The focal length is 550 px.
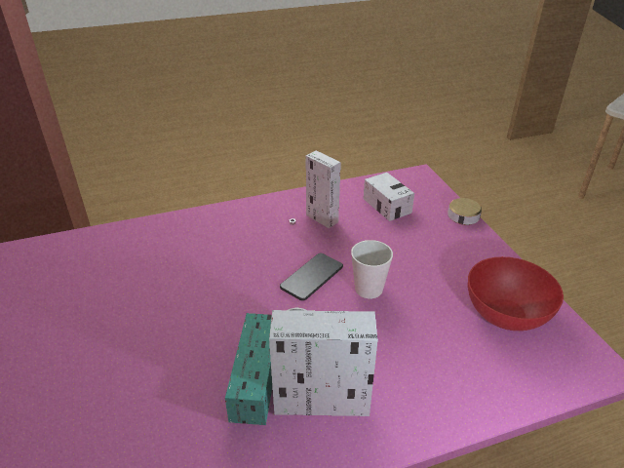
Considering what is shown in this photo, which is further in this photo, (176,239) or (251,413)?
(176,239)

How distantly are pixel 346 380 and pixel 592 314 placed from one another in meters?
1.471

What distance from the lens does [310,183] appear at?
1.405 m

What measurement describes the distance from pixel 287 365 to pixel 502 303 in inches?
21.97

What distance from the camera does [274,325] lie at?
0.888m

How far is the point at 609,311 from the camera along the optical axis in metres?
2.034

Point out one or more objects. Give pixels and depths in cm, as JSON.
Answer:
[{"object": "bowl", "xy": [514, 292], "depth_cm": 122.3}, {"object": "box", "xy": [323, 362], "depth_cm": 89.7}, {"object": "cup", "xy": [370, 275], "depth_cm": 117.0}, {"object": "can", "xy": [464, 211], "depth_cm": 143.7}]

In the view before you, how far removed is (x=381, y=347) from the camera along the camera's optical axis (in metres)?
1.114

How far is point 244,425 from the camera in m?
0.972

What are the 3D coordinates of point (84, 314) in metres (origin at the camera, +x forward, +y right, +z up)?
(1.187, -0.495, -0.175)

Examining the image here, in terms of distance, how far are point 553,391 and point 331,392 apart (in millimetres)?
431

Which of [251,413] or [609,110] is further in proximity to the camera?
[609,110]

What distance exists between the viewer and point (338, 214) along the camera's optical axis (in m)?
1.437

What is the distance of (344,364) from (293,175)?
1978mm

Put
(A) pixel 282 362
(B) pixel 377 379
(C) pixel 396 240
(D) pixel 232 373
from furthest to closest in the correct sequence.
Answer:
1. (C) pixel 396 240
2. (B) pixel 377 379
3. (D) pixel 232 373
4. (A) pixel 282 362

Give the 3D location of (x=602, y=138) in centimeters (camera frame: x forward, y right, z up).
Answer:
(243.7, 129.5, 42.4)

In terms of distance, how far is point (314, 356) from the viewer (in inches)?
34.98

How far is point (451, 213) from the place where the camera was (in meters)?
1.448
